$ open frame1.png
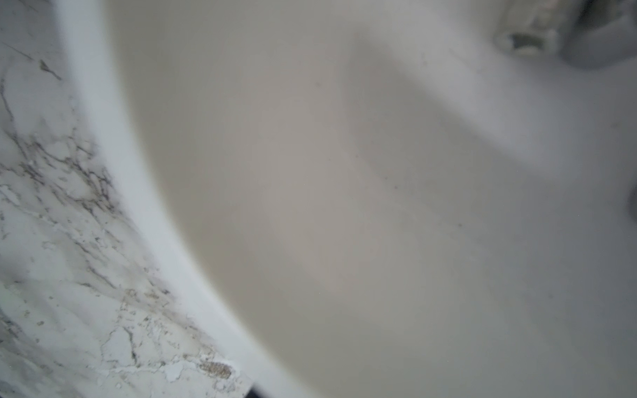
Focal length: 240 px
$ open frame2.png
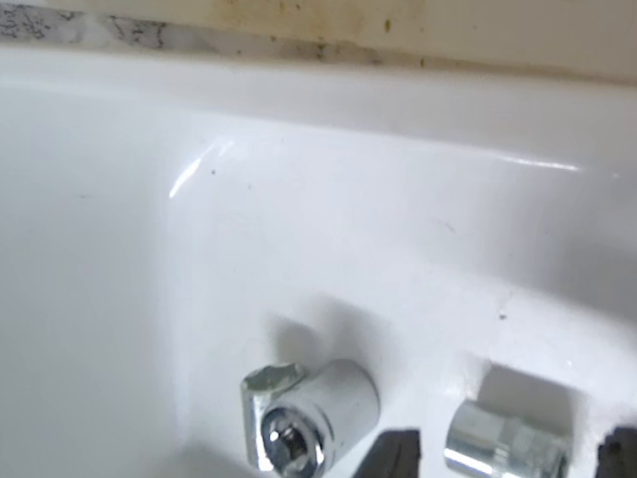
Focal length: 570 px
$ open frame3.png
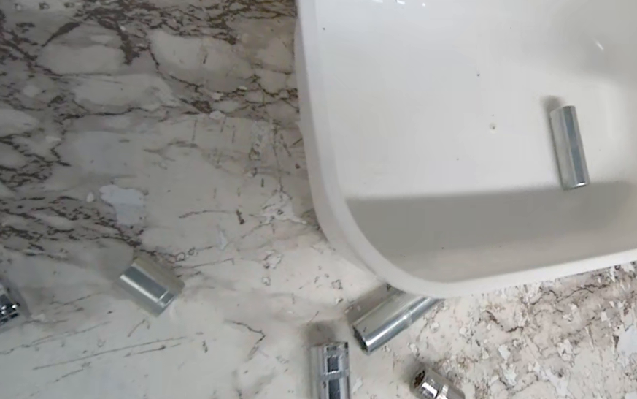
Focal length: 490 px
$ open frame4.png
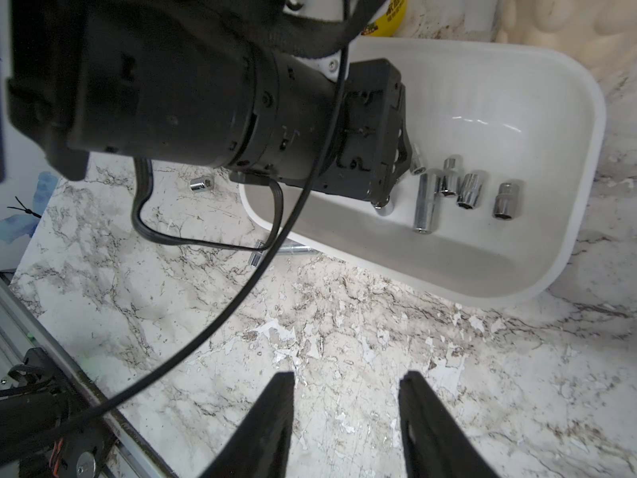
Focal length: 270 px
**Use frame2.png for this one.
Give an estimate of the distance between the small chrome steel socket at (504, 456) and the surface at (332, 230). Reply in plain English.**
I'd say 6 centimetres.

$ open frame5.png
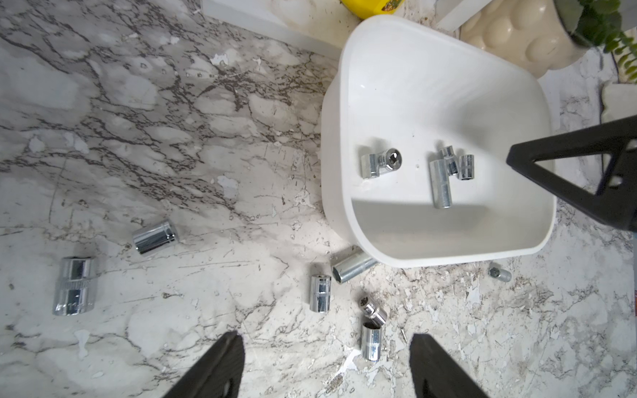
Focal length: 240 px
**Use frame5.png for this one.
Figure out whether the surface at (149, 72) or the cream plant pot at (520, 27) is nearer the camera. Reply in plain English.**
The surface at (149, 72), I think.

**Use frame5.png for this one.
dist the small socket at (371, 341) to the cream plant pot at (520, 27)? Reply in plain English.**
Around 29 centimetres.

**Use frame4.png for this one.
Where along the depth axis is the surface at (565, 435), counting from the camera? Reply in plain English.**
Close to 17 centimetres.

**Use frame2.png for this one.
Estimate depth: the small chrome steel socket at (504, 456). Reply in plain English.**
Close to 13 centimetres.

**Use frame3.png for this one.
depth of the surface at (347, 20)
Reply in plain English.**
26 centimetres, roughly.

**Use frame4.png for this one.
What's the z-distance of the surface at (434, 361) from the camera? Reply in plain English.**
The surface at (434, 361) sits about 21 centimetres away.

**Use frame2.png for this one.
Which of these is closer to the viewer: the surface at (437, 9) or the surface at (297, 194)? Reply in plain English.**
Looks like the surface at (437, 9).

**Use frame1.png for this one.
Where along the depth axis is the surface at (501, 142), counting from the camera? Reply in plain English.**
It's 7 centimetres away.

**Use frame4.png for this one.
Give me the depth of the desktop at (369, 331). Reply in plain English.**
24 centimetres.

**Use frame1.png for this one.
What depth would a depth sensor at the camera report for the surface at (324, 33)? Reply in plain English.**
About 8 centimetres from the camera.

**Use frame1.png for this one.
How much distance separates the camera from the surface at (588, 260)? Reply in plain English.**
7 centimetres, roughly.

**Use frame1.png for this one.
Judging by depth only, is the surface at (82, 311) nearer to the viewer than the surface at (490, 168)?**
no

